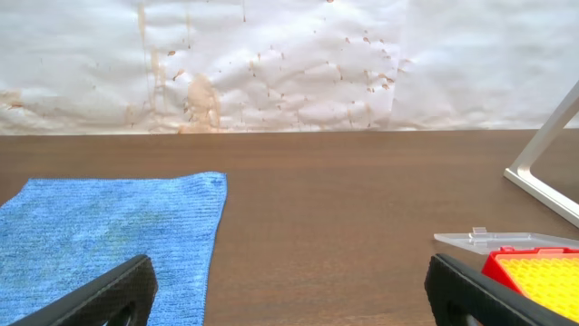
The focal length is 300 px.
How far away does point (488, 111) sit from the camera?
64.7 cm

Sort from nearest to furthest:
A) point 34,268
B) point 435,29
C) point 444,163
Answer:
point 34,268
point 444,163
point 435,29

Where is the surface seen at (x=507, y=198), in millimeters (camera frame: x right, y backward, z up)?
(320, -435, -52)

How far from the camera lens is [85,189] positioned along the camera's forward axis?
1.377 feet

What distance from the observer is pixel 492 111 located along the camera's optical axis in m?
0.65

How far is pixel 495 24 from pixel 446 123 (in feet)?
0.66

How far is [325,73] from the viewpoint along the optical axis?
0.58 metres

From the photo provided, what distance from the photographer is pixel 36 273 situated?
0.954 ft

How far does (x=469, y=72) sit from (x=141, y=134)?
685mm

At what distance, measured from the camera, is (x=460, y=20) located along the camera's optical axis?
22.00 inches

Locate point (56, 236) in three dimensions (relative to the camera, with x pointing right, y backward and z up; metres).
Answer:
(-0.274, -0.336, -0.086)

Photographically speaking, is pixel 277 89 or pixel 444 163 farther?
pixel 277 89

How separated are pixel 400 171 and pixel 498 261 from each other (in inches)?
9.95

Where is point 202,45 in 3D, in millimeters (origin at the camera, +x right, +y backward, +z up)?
(-160, -540, 216)

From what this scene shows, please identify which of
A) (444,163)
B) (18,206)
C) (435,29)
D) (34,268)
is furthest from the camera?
(435,29)

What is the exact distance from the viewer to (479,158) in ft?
1.77

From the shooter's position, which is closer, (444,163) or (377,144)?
(444,163)

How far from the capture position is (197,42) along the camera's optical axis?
536 mm

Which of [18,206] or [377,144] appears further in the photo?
[377,144]

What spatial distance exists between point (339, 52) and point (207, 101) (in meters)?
0.28

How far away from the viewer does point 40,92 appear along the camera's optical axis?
0.55 metres

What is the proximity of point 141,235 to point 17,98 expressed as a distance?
0.46 m

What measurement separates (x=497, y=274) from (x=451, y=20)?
49.3 centimetres
